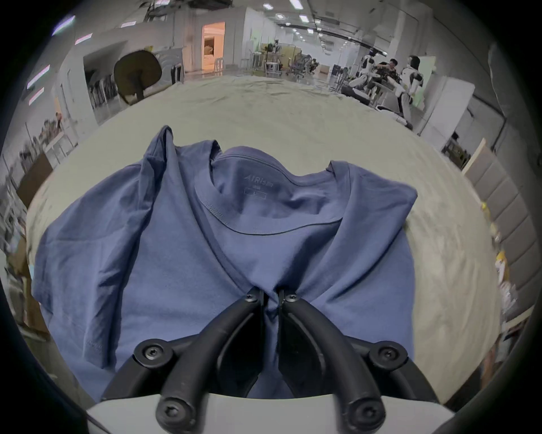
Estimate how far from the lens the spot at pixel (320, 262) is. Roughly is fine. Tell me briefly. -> Close to 11cm.
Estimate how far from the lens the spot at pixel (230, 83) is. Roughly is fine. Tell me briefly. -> Close to 48cm.
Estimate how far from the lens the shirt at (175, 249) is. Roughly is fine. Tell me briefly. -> Close to 11cm.
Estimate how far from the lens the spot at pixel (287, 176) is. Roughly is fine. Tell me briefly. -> Close to 15cm.
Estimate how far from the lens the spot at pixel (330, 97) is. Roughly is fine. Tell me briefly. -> Close to 50cm.
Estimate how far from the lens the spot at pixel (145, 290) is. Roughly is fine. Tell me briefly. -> Close to 9cm.
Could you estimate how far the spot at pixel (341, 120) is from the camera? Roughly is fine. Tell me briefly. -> The depth is 33cm.
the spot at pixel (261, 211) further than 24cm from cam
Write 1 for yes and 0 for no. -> 0
